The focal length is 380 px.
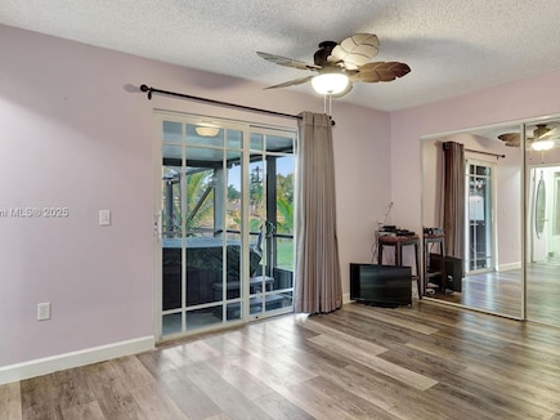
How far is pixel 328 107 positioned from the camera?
454cm

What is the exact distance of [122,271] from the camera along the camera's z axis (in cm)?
328

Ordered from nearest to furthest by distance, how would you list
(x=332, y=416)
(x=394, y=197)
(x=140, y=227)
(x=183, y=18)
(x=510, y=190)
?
(x=332, y=416) < (x=183, y=18) < (x=140, y=227) < (x=510, y=190) < (x=394, y=197)

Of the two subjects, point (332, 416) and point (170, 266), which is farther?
point (170, 266)

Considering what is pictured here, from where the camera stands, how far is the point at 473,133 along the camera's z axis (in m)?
4.22

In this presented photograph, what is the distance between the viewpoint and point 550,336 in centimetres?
323

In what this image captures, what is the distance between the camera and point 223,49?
3.19 meters

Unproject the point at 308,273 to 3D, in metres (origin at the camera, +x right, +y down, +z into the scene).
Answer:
(0.33, 0.71, 4.15)

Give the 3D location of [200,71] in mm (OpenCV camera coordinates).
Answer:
(-739, -1307, 3657)

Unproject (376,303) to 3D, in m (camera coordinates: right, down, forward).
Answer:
(1.19, 1.14, 4.49)

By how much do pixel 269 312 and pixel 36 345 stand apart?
6.82 ft

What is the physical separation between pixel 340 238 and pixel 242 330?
65.0 inches

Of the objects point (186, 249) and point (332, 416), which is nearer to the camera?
point (332, 416)

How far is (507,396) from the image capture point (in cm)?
224

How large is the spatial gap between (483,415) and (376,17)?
2.60m

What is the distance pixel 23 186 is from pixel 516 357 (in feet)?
13.0

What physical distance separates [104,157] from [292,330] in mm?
2283

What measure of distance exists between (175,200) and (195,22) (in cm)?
154

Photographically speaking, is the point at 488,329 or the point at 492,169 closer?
the point at 488,329

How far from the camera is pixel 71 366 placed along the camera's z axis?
3.04 m

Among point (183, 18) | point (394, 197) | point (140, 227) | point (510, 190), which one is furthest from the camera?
point (394, 197)

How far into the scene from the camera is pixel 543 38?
276cm

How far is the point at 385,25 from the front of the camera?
2.64 m
